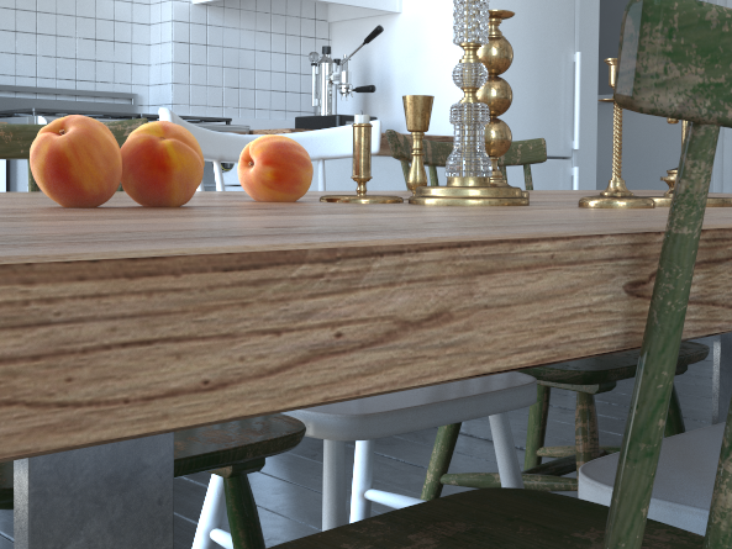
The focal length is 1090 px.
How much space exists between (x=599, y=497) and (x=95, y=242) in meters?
0.78

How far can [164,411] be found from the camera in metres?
0.37

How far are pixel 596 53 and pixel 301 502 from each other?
2505mm

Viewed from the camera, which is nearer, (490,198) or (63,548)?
(63,548)

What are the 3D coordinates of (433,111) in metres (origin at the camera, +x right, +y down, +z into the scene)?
(0.24, -0.57, 3.79)

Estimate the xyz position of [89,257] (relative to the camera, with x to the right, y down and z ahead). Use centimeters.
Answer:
(-9, -1, 35)

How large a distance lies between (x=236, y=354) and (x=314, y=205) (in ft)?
2.55

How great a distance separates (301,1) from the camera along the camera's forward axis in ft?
13.3

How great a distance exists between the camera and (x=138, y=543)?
55cm

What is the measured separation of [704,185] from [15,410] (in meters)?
0.32

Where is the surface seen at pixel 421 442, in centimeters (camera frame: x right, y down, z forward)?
(15, 47, 307)

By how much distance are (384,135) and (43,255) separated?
122 inches

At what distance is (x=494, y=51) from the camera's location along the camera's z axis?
1375 millimetres

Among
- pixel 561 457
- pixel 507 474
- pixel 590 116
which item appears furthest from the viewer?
pixel 590 116

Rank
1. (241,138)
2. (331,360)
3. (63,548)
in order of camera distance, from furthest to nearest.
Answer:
(241,138) → (63,548) → (331,360)

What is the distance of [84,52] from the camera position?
3.59 meters

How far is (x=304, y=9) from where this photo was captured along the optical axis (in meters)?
4.05

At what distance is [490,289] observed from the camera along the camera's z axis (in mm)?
488

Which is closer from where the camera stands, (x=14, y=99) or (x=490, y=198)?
(x=490, y=198)

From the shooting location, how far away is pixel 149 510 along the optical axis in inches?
21.7

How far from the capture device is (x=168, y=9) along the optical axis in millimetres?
3666

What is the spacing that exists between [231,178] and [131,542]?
2751mm
